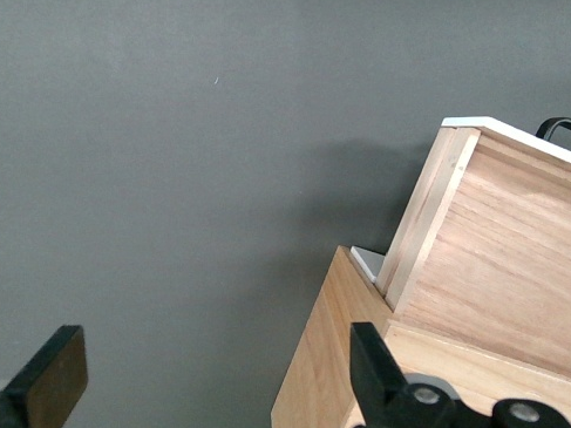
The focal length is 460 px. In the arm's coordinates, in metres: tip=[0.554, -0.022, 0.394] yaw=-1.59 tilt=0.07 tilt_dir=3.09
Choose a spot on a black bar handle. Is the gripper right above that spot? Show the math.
Black bar handle: pixel (551, 124)
Spot straight below the gripper: (241, 182)
Offset right in the image ≈ 0.291 m
Offset up in the image ≈ 0.070 m
Image right, in the arm's axes = (cos(yaw), sin(yaw)) = (cos(-1.59), sin(-1.59)) = (-0.019, -1.000)
Image up, in the arm's axes = (-sin(yaw), cos(yaw)) = (1.000, -0.019)
Move = offset right × image right + offset up × image up = 0.291 × (-0.019, -1.000) + 0.070 × (1.000, -0.019) = (0.064, -0.292) m
Goal = tip + move = (0.554, -0.022) + (0.064, -0.292) = (0.618, -0.314) m
Length of the move = √(0.064² + (-0.292)²) = 0.299 m
Lined up (within 0.02 m)? 0.299 ≥ 0.02, so no
